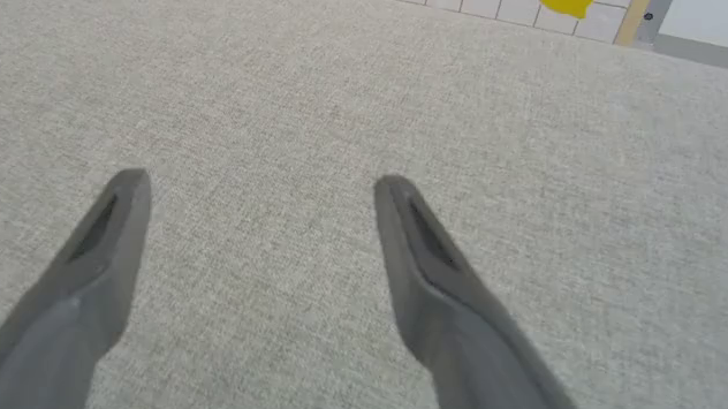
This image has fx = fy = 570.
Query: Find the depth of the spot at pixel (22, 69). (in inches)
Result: I'd estimate 8.5 inches.
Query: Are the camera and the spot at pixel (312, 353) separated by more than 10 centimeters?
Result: yes
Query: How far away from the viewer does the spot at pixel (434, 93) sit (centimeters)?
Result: Somewhere near 24.3 centimeters.
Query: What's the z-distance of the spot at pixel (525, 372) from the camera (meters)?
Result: Looks like 0.075 meters.
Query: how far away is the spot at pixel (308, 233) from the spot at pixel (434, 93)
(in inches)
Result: Approximately 3.9 inches.
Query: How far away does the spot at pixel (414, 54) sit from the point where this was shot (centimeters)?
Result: That's 26.8 centimeters.
